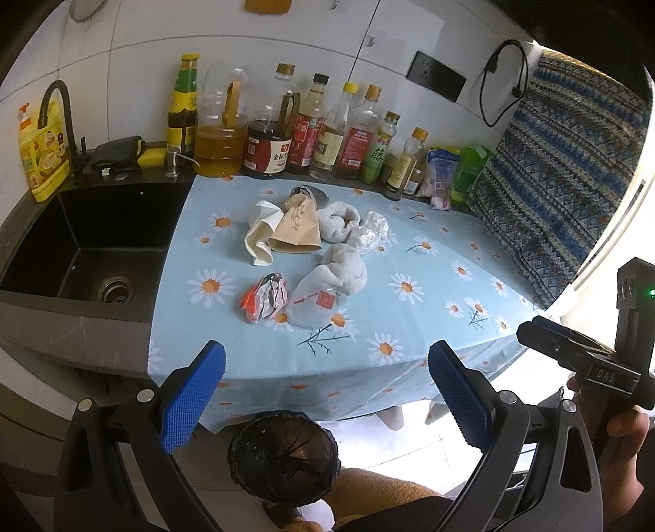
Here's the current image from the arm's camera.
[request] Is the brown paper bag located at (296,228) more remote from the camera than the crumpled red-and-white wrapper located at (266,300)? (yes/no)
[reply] yes
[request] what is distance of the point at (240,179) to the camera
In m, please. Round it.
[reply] 0.50 m
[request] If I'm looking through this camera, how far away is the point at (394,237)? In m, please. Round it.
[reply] 0.50 m
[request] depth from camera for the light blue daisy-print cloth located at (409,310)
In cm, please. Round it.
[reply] 38 cm
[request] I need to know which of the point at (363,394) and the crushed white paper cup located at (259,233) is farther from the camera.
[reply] the point at (363,394)
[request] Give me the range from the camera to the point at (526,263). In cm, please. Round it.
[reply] 59 cm
